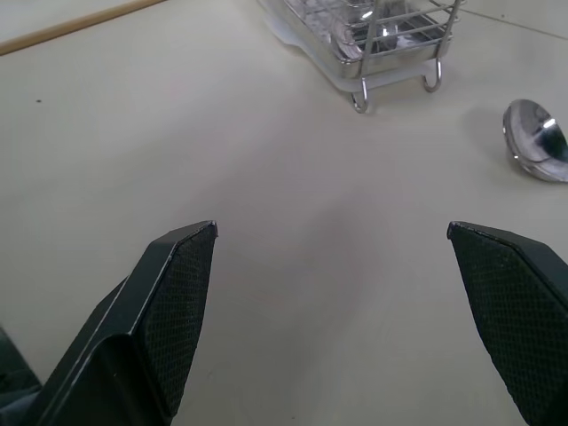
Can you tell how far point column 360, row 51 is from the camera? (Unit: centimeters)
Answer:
It's roughly 21.0 cm from the lens.
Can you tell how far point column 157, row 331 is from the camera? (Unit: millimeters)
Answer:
62 mm from the camera.
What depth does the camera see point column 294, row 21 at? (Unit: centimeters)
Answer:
I'd estimate 25.7 cm.
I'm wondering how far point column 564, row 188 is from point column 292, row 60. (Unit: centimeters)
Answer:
approx 18.9 cm
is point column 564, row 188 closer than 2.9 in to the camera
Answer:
No.
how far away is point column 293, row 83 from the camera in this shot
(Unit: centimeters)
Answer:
About 24.0 cm.
